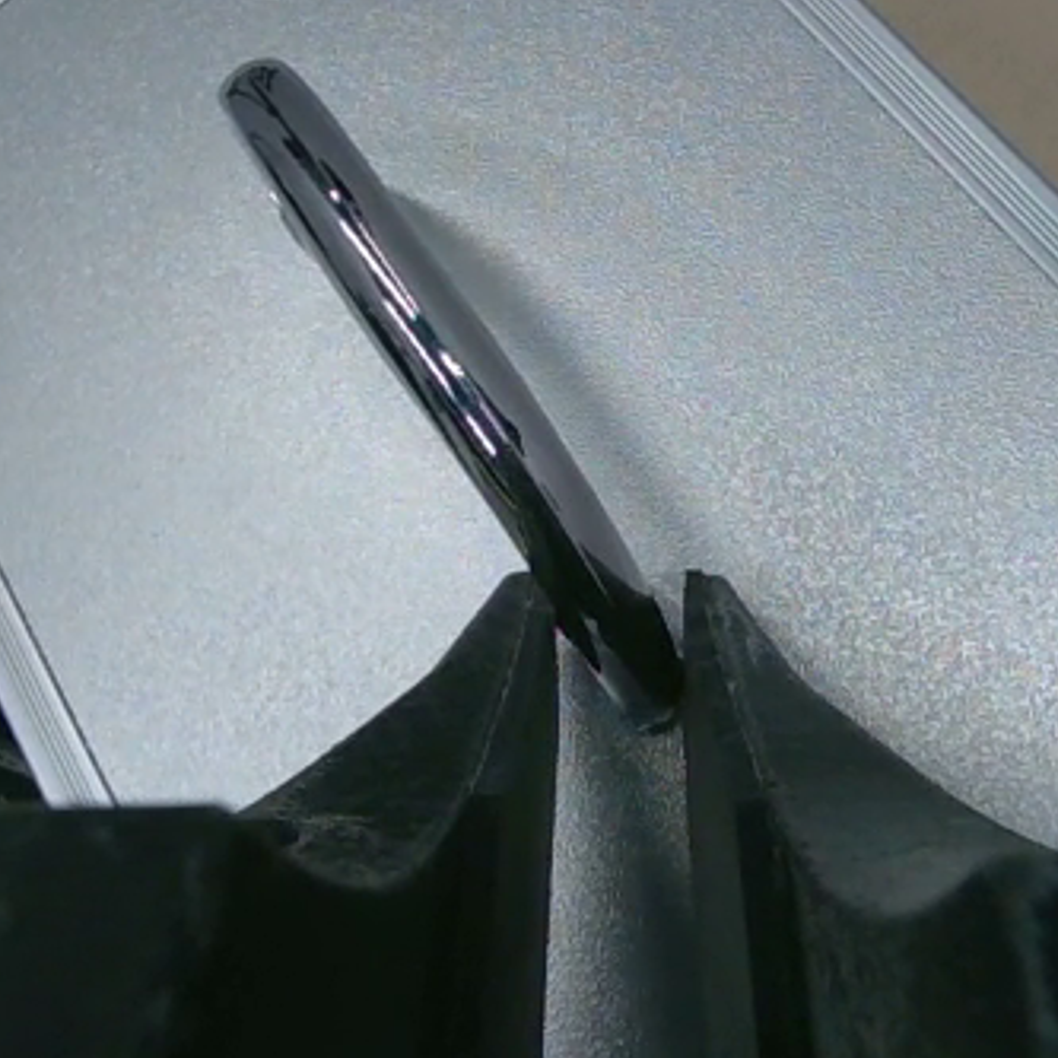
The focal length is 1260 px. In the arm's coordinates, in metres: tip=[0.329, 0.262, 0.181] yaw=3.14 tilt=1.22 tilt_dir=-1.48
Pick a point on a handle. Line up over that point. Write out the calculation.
Handle: at (338, 204)
Going straight down, the gripper lands at: (623, 605)
Error right in the picture ≈ -0.017 m
Error up in the picture ≈ 0.033 m
Picture right, in the arm's axes = (cos(yaw), sin(yaw)) = (cos(3.14), sin(3.14)) = (-1.000, 0.002)
Picture up, in the arm's axes = (-sin(yaw), cos(yaw)) = (-0.002, -1.000)
Move = error right * picture right + error up * picture up = -0.017 * (-1.000, 0.002) + 0.033 * (-0.002, -1.000) = (0.017, -0.033) m
Goal = tip + move = (0.329, 0.262) + (0.017, -0.033) = (0.346, 0.229) m
Length of the move = sqrt(0.017^2 + (-0.033)^2) = 0.037 m
Lined up to begin with (within 0.02 m)? 0.037 >= 0.02, so no
